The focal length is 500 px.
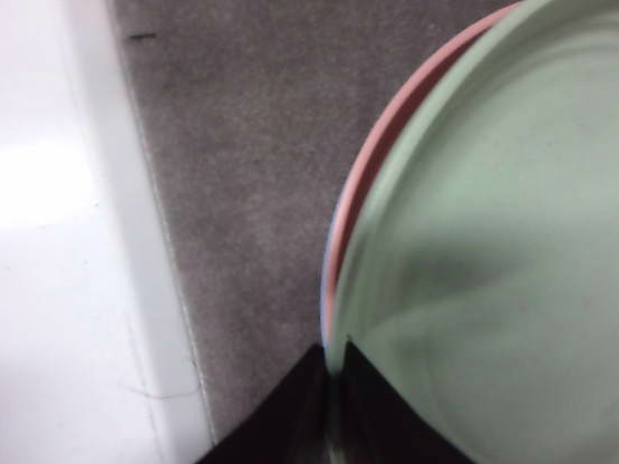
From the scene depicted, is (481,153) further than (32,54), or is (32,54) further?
(32,54)

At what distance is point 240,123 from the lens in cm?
18.5

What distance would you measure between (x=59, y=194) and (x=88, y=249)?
2.1 cm

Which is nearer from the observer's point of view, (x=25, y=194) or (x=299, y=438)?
(x=299, y=438)

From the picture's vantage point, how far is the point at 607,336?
162 mm

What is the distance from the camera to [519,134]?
0.136 metres

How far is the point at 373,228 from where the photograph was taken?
0.114 m

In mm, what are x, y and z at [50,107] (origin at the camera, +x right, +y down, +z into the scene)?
(-86, -42, 174)

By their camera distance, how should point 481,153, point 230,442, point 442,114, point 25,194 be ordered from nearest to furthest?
point 230,442
point 442,114
point 481,153
point 25,194

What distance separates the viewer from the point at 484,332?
15.3 centimetres

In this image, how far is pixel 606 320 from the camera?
0.527 feet

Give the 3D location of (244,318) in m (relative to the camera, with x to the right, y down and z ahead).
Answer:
(-0.024, 0.032, 0.184)

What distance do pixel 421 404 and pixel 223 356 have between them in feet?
0.239

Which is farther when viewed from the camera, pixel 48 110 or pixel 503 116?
pixel 48 110

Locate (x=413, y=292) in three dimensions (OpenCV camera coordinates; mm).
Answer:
(29, 17, 141)

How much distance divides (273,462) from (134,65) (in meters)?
0.150

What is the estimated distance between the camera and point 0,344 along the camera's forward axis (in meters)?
0.172

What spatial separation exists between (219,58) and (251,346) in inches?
4.11

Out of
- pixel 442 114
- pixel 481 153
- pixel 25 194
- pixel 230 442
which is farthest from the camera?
pixel 25 194

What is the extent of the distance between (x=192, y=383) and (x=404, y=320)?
8.4 cm

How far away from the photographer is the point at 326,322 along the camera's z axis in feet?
0.383

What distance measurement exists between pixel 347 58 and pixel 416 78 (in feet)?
0.271

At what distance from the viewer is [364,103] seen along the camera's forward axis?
192 millimetres
